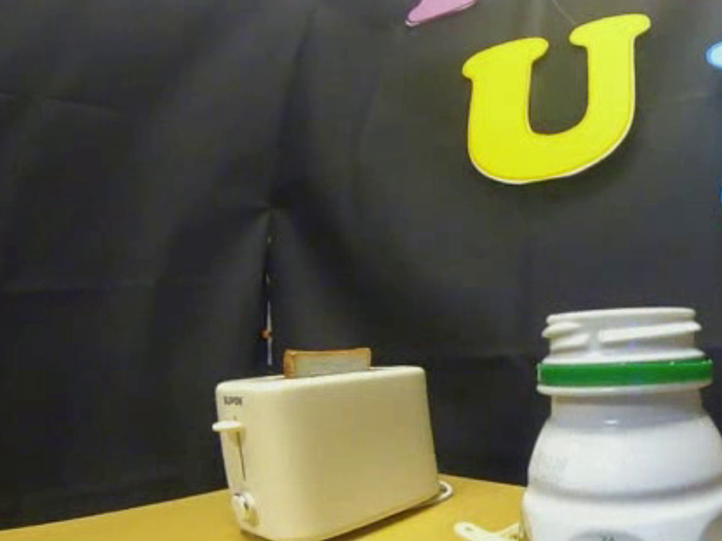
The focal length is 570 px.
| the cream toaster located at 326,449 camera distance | 54.0 cm. |
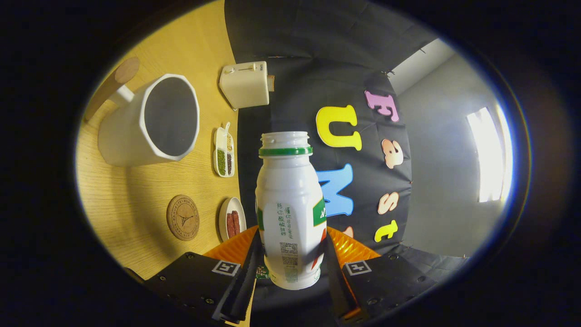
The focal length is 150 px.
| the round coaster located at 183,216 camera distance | 22.8 cm. |
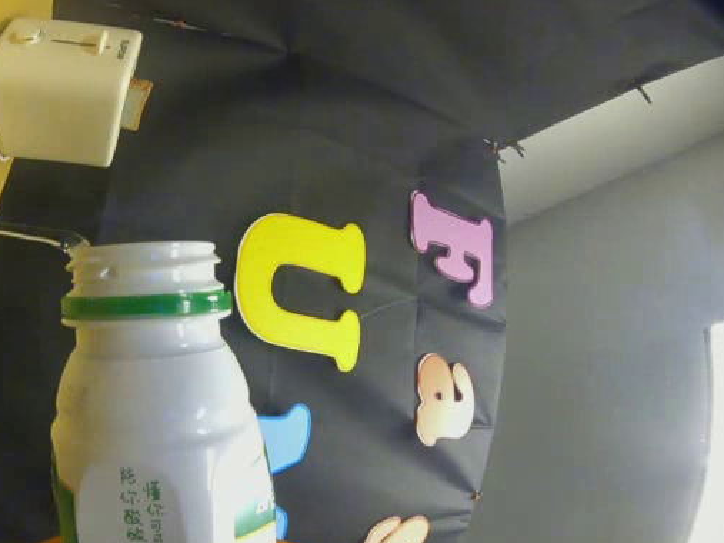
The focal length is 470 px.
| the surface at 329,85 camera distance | 107.1 cm. |
